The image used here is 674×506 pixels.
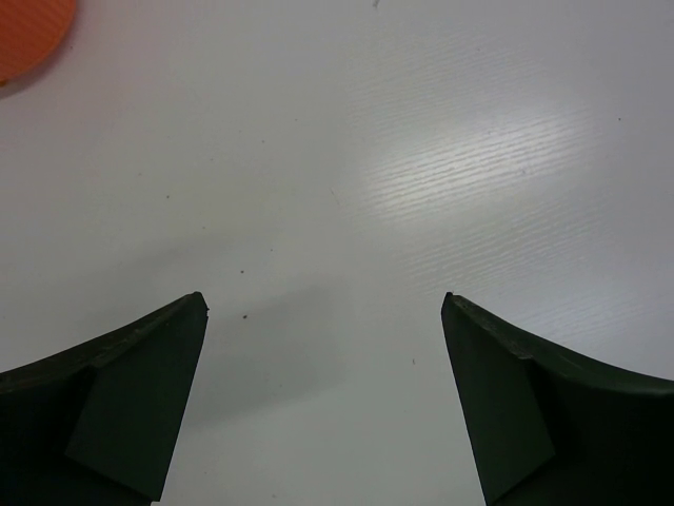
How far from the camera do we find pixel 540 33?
29.3cm

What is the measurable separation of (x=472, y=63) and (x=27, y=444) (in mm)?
316

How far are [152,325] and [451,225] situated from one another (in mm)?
233

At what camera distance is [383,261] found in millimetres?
300

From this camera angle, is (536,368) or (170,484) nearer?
(536,368)

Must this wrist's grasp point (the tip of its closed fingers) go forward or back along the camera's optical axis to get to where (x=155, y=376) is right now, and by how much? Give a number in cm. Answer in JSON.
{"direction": "back", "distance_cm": 3.9}

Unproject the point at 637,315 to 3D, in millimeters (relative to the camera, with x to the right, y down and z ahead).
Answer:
(226, 47, 311)

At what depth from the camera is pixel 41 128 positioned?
0.922 ft

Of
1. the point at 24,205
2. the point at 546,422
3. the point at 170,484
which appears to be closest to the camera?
the point at 546,422

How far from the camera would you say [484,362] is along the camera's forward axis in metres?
0.107

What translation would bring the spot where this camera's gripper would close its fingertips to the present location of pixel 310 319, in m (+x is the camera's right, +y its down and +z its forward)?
(-0.016, 0.030, 0.151)

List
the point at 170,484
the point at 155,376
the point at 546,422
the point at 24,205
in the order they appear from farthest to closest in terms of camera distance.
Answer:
1. the point at 170,484
2. the point at 24,205
3. the point at 155,376
4. the point at 546,422

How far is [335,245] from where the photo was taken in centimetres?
29.7

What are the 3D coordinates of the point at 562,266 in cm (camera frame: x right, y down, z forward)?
(16.5, 0.9, 30.6)

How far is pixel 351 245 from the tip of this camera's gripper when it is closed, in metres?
0.151

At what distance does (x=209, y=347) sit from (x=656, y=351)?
339 mm

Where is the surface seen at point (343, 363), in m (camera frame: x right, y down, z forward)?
(0.002, 0.081, 0.304)

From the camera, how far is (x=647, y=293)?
1.018 feet

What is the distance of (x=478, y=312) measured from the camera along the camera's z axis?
0.121 meters

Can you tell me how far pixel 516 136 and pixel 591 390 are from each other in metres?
0.273

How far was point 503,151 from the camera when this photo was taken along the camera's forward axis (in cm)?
29.8

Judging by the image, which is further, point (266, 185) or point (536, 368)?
point (266, 185)

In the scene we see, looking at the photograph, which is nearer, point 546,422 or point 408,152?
point 546,422

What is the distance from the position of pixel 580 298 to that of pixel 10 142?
1.389 feet

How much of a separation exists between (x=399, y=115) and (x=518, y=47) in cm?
9.9

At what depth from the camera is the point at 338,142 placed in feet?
0.958

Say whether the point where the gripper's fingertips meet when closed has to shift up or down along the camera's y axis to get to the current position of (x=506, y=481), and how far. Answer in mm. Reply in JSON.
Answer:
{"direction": "down", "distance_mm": 34}
